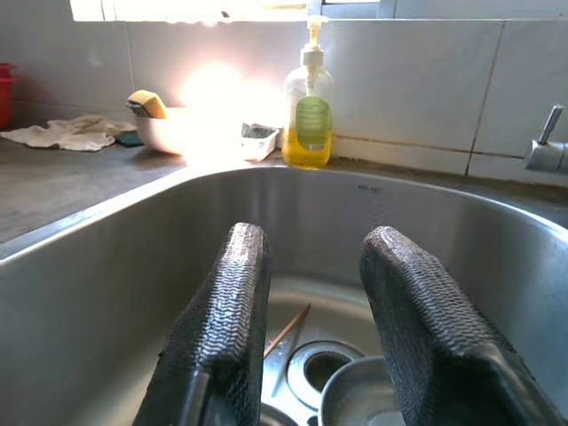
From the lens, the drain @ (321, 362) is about 44.7 cm away.
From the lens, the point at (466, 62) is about 44.4 cm away.
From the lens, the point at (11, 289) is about 26.2 cm away.
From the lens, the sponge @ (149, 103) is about 49.8 cm away.
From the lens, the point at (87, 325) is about 32.6 cm away.
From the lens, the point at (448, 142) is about 48.1 cm away.
